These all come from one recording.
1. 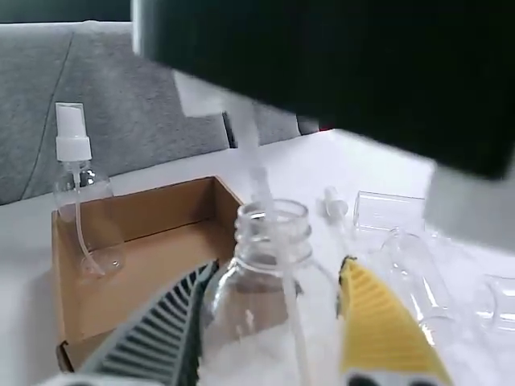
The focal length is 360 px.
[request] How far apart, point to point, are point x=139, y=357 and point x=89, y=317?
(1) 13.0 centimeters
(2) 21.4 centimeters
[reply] 2
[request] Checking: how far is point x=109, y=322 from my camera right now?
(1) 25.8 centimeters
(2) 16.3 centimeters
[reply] 1
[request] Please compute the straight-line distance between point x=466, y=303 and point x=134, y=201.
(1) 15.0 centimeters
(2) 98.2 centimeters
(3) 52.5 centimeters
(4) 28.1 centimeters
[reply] 4
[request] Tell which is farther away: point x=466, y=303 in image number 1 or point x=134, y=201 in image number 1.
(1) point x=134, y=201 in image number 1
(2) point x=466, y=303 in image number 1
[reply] 1
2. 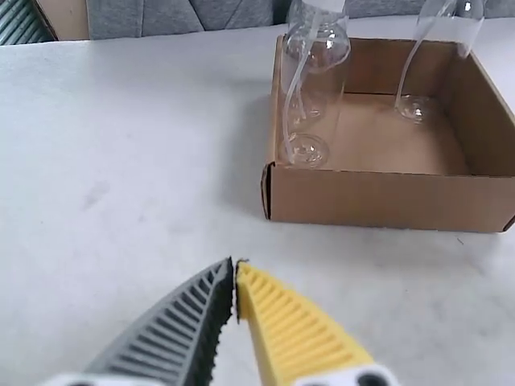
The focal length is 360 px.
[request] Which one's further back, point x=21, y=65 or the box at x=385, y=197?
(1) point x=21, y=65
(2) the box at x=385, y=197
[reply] 1
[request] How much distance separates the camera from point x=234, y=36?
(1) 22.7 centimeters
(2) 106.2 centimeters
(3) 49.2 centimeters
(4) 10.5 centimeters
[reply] 3
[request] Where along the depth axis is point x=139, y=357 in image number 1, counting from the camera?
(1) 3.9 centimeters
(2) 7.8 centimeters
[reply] 2
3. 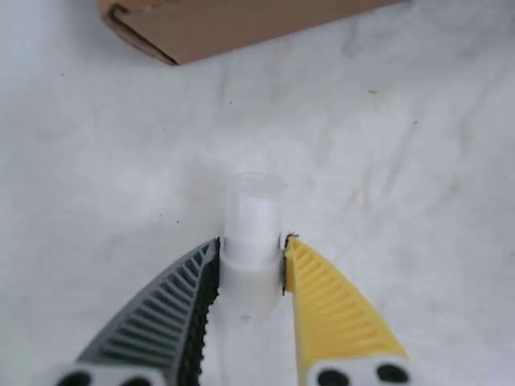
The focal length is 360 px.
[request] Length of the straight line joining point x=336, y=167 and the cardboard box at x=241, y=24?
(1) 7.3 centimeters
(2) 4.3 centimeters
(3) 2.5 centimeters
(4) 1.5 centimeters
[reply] 1
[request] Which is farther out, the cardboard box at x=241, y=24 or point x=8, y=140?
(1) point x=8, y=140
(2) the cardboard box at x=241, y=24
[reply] 1
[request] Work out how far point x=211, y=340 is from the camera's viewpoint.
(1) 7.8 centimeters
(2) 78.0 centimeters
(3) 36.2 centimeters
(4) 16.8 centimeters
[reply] 4
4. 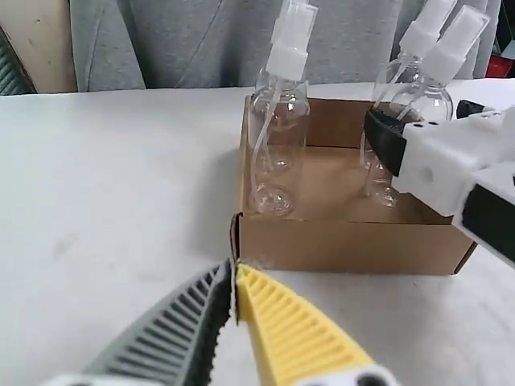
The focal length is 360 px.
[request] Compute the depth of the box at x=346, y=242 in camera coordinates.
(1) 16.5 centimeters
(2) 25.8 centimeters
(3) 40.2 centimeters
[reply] 2
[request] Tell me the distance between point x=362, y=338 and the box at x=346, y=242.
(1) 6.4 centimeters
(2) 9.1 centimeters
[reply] 1
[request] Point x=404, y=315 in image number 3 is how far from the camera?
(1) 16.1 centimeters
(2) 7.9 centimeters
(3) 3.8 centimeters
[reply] 1
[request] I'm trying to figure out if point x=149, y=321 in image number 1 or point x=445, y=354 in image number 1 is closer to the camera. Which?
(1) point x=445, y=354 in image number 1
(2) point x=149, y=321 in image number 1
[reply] 2
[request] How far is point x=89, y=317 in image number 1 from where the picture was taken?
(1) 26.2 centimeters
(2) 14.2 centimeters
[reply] 1
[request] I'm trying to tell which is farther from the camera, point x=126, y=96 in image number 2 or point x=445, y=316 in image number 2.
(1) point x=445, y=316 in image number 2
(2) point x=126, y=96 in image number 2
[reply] 2
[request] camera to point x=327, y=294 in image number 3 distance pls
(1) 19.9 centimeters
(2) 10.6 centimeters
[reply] 2
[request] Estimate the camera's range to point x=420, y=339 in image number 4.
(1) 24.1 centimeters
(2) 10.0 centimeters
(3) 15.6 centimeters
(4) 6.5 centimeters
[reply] 1
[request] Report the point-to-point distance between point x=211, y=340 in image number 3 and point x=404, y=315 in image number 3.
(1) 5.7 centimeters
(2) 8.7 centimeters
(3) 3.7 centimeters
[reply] 2
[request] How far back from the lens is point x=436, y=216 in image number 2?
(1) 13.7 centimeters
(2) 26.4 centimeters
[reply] 2
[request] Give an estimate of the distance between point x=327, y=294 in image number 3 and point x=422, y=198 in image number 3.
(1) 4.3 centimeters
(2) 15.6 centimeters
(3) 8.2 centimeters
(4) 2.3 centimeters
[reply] 3
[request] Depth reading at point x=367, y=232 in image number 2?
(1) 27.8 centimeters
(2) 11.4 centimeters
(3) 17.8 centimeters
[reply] 1
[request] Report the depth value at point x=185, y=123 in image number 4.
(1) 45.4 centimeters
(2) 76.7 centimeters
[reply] 1
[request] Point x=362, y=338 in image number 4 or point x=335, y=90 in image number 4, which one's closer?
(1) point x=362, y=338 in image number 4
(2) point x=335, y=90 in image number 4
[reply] 1
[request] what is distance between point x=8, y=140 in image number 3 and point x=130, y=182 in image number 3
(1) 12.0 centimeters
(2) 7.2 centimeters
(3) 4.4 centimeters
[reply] 2
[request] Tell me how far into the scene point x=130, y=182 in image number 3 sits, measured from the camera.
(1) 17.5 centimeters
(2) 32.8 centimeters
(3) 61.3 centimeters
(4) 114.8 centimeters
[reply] 1
